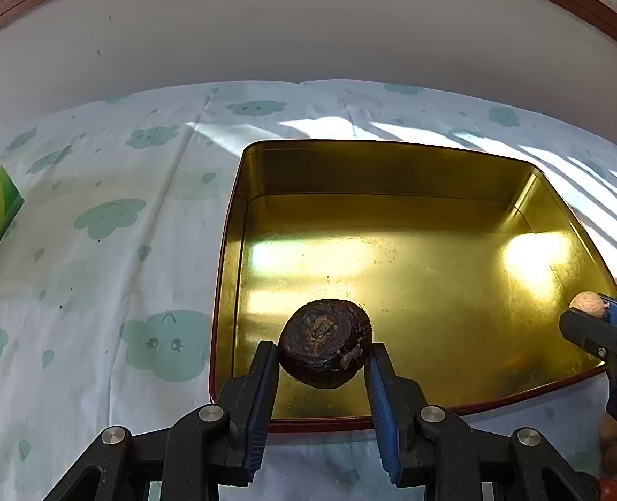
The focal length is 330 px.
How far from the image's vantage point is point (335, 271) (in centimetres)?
20.5

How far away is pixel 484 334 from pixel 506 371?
2.7cm

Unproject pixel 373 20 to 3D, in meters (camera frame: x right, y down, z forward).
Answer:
(0.103, -0.384, 0.443)

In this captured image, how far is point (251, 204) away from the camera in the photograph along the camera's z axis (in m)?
0.241

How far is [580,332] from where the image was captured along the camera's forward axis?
12.6 centimetres

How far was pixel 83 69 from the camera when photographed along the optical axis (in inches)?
18.06

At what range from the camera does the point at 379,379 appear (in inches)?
3.62

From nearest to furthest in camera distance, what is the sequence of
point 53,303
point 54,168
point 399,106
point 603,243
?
point 53,303 → point 603,243 → point 54,168 → point 399,106

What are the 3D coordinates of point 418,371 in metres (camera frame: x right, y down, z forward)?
(0.060, 0.065, 0.163)

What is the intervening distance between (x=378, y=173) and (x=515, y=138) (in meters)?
0.277

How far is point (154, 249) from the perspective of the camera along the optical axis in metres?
0.214

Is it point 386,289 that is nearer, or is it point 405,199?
point 386,289

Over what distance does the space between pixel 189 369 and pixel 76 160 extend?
29.4cm

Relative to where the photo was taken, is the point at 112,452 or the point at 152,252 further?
the point at 152,252

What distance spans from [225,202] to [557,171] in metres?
0.386

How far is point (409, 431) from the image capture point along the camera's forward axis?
6.8 cm

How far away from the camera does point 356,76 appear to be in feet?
1.702
